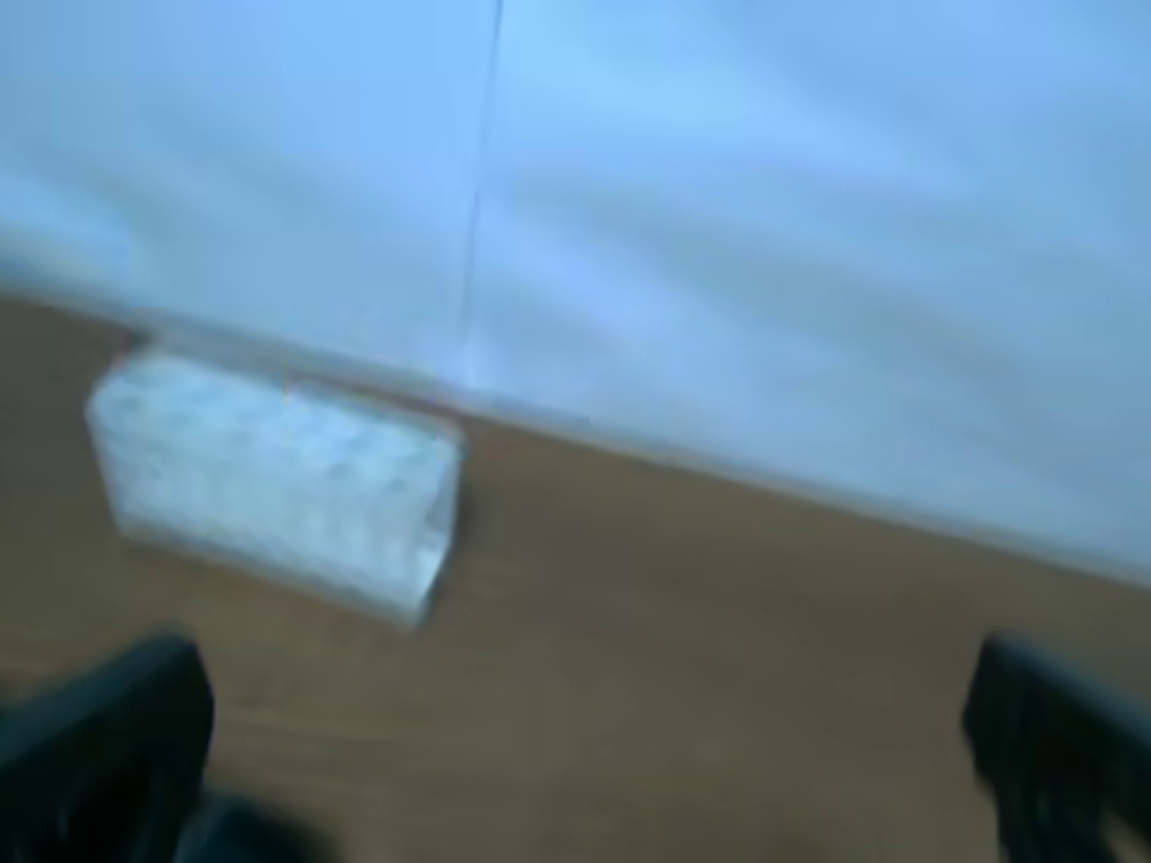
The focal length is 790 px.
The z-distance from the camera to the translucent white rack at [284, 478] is 39.5 cm.
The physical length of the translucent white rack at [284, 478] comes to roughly 19.2 cm.
